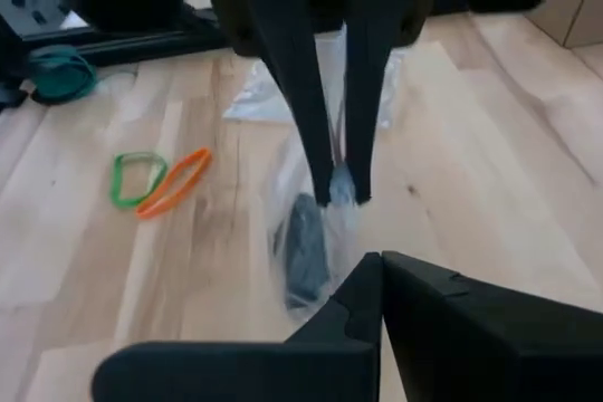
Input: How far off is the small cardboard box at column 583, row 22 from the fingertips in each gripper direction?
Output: 23.7 centimeters to the right; 10.0 centimeters up; 32.0 centimeters forward
